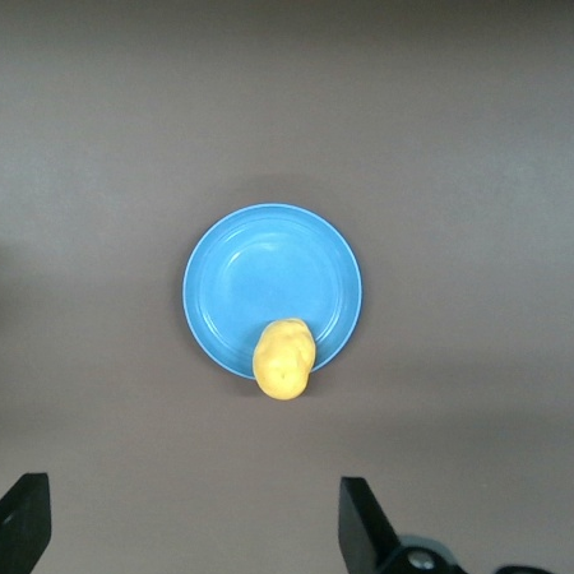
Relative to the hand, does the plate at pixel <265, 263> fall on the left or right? Right.
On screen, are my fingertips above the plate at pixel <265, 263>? No.
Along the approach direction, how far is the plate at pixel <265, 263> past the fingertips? 41.6 centimetres.
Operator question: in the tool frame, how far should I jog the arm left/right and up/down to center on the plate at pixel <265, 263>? Right 5.4 centimetres, up 6.4 centimetres.
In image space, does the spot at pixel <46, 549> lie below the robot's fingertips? Yes.
